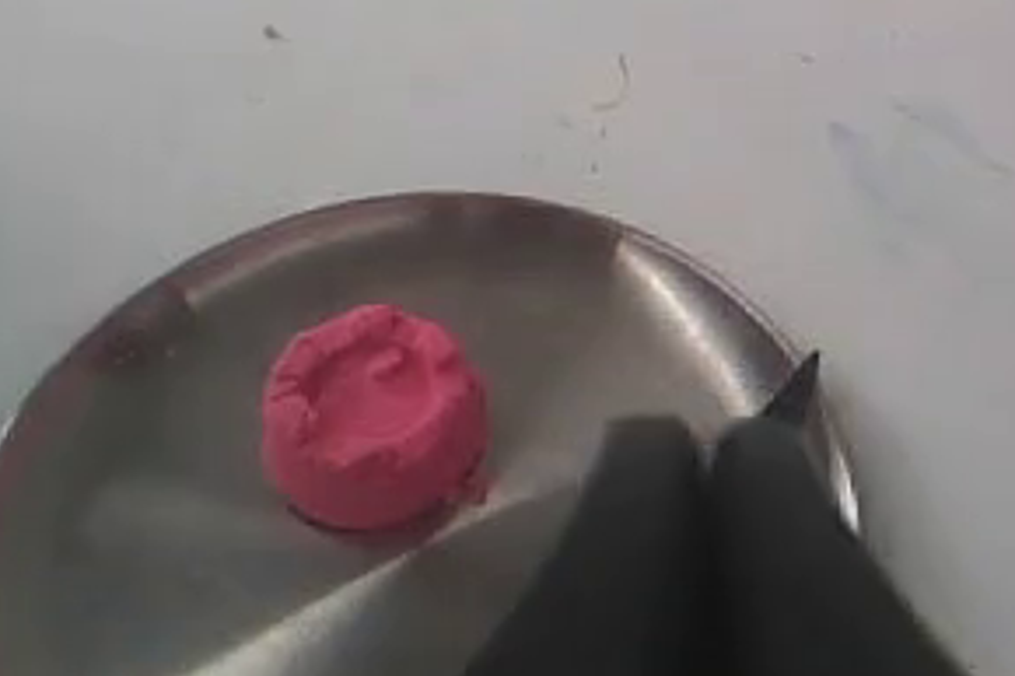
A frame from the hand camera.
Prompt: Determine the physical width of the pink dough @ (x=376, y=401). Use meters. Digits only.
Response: 0.066

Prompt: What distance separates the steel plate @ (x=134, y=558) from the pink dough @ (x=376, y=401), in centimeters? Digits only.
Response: 8.0

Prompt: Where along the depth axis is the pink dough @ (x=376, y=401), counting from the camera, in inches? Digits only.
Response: 20.7

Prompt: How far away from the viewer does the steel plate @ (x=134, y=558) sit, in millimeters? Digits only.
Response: 501

